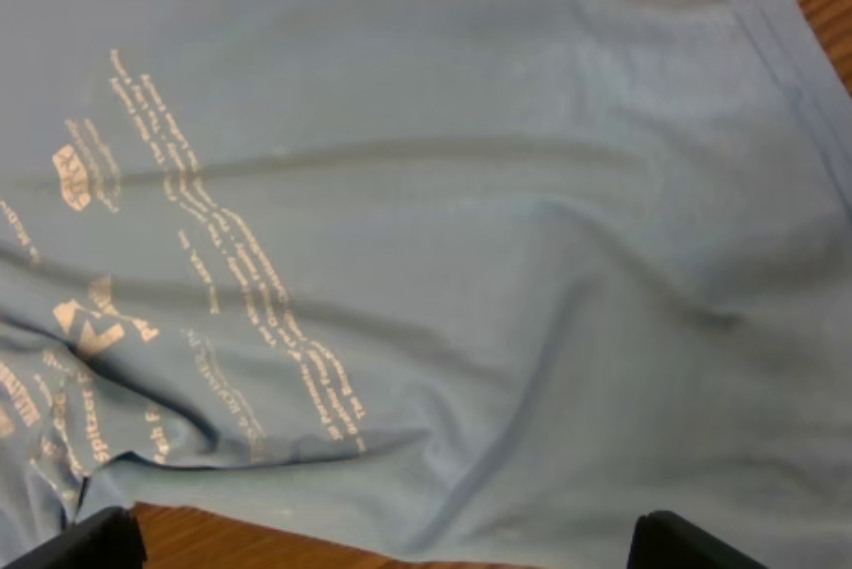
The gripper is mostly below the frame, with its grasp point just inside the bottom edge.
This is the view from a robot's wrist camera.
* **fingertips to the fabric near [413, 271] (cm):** 19.5
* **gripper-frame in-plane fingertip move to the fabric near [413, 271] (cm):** 1.2 to the right; 2.6 down
